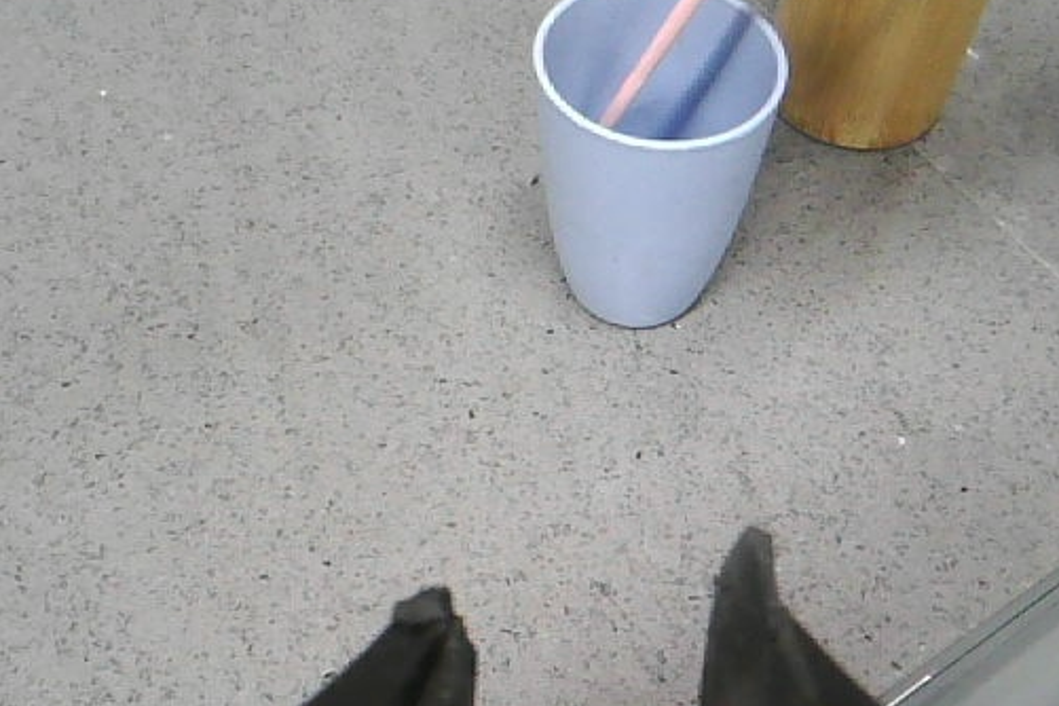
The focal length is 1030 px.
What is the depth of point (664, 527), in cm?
35.2
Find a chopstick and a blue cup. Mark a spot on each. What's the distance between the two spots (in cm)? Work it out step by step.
Chopstick: pixel (652, 60), depth ≈ 33.9 cm
Blue cup: pixel (658, 153), depth ≈ 30.2 cm
Gap in the image plane ≈ 4.0 cm
Depth gap = 33.9 − 30.2 = 3.7 cm
Straight-line distance = √(gap in the image plane² + depth gap²) = √(4.0² + 3.7²) = 5.4 cm
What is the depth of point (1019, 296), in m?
0.41
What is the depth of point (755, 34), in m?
0.33
